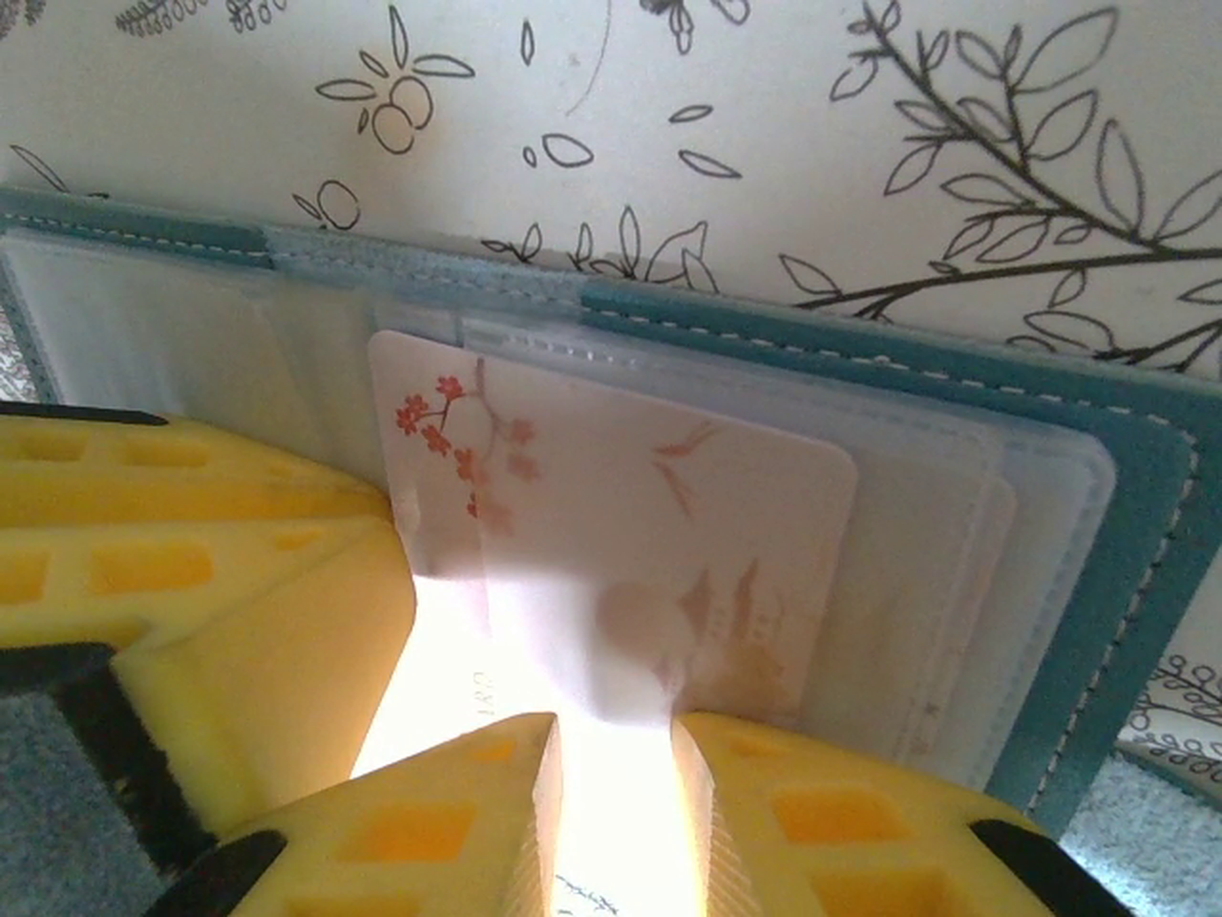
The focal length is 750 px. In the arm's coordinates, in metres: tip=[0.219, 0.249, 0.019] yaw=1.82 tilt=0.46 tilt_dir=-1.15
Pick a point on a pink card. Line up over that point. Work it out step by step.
Pink card: at (631, 497)
Going straight down, the gripper lands at: (635, 725)
Gap right in the picture: about -0.001 m
Gap up in the picture: about 0.034 m
Picture right, in the arm's axes = (cos(yaw), sin(yaw)) = (cos(1.82), sin(1.82)) = (-0.247, 0.969)
Picture up, in the arm's axes = (-sin(yaw), cos(yaw)) = (-0.969, -0.247)
Move = gap right * picture right + gap up * picture up = -0.001 * (-0.247, 0.969) + 0.034 * (-0.969, -0.247) = (-0.033, -0.009) m
Goal = tip + move = (0.219, 0.249) + (-0.033, -0.009) = (0.186, 0.240) m
Length of the move = sqrt((-0.033)^2 + (-0.009)^2) = 0.034 m
Already lined up (within 0.02 m)? 0.034 >= 0.02, so no
